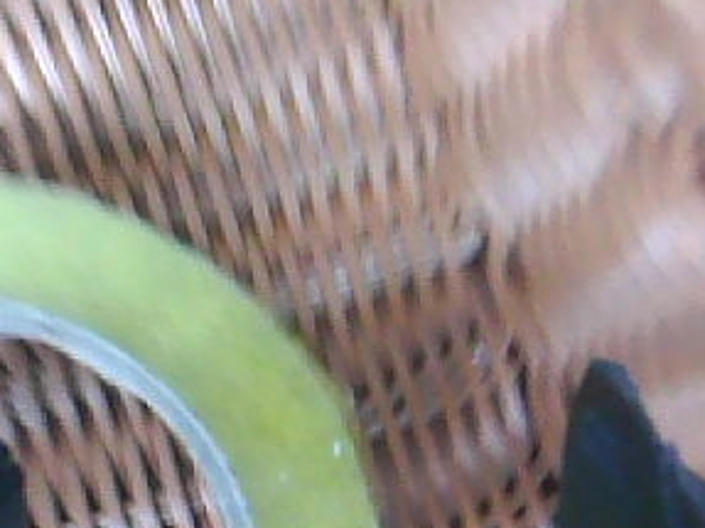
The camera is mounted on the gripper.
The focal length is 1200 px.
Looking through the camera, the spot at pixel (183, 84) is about 21.4cm away.
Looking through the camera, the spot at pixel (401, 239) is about 21.2cm away.
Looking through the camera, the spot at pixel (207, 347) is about 15.8cm away.
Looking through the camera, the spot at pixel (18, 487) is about 11.0cm away.
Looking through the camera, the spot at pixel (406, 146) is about 21.3cm away.
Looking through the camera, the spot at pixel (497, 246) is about 20.4cm away.
